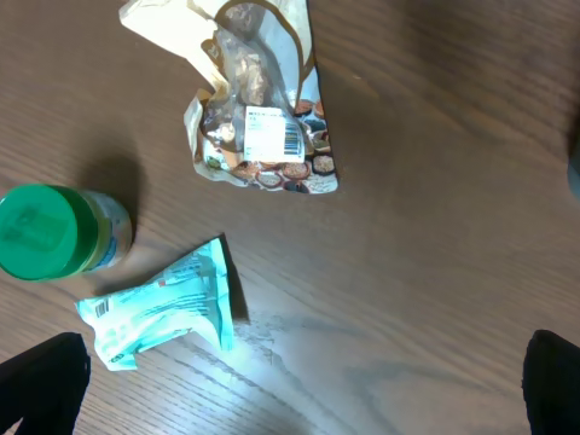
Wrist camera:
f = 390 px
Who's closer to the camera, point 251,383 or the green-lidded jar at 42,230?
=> green-lidded jar at 42,230
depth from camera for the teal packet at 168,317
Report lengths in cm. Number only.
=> 28.5
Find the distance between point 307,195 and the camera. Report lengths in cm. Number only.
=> 32.5
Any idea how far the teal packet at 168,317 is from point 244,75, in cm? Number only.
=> 18.6
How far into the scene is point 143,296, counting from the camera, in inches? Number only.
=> 11.3
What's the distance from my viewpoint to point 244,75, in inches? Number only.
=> 11.3
